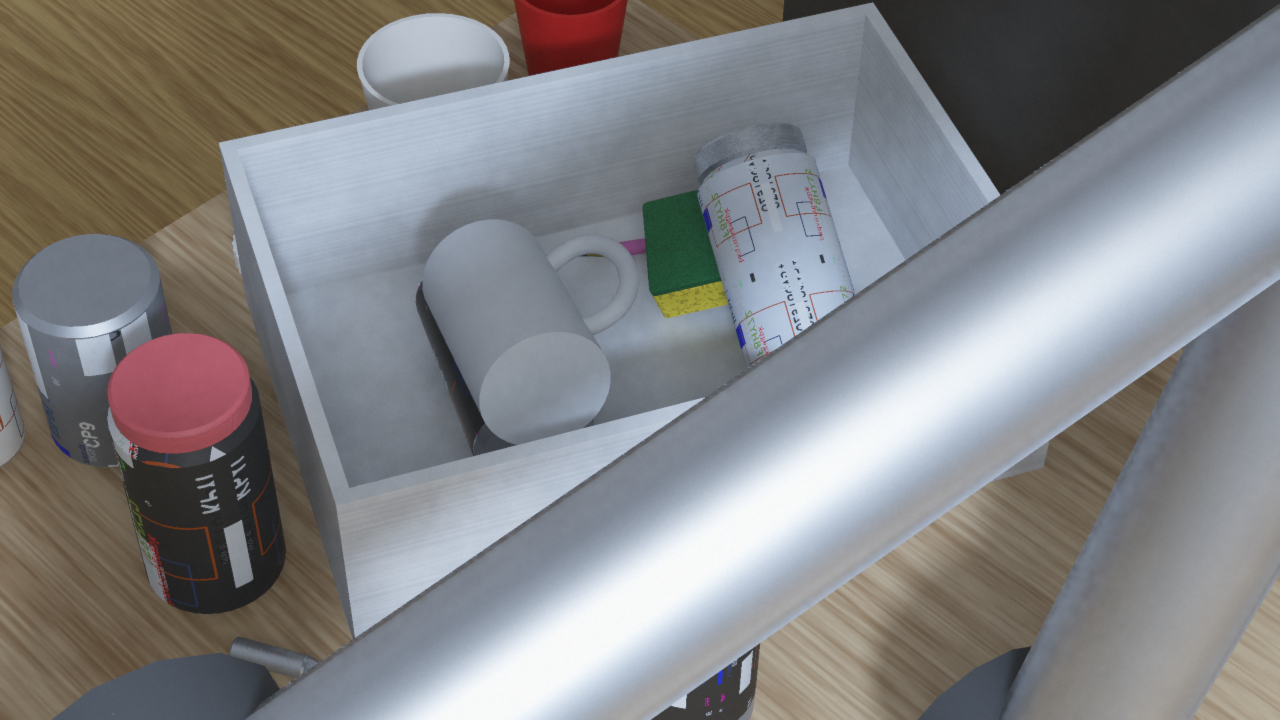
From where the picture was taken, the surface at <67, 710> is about 59.7 centimeters away.
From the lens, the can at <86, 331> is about 108.6 centimeters away.
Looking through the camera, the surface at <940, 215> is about 120.8 centimeters away.
